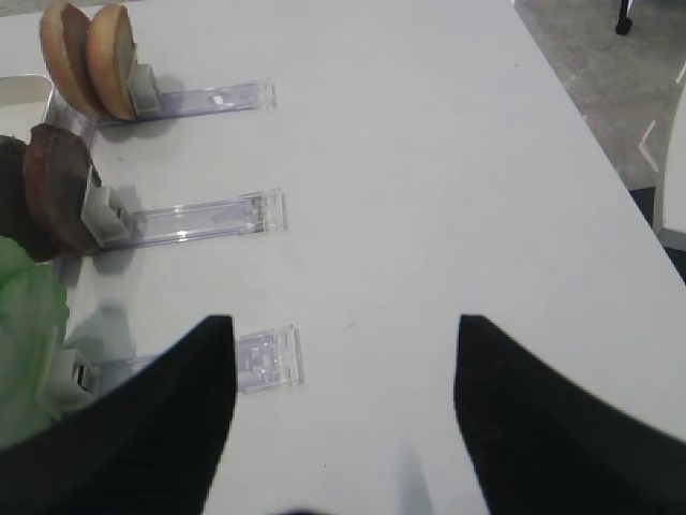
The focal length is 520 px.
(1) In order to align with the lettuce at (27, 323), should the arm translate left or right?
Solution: Left
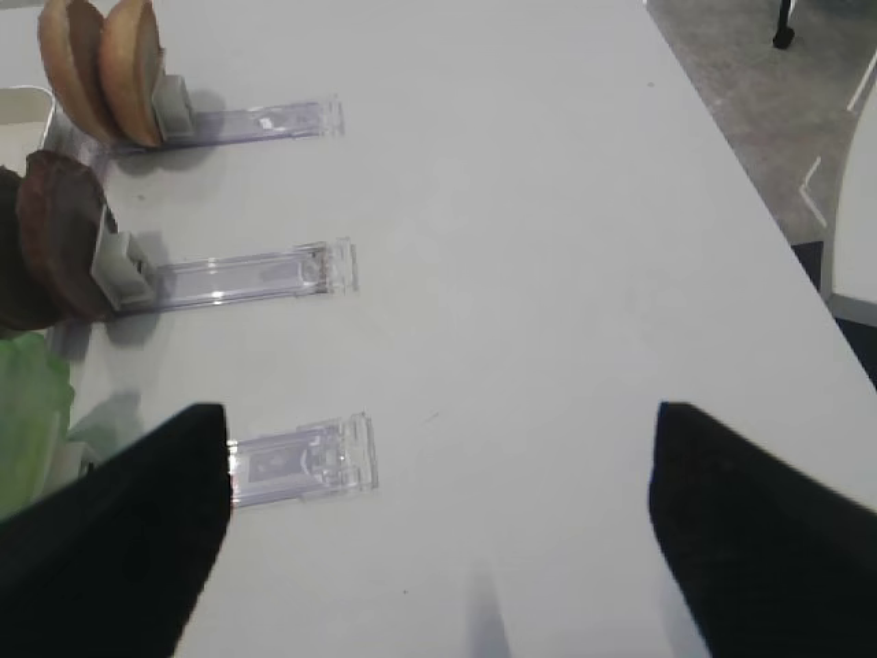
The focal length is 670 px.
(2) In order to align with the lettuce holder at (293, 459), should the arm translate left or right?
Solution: Left
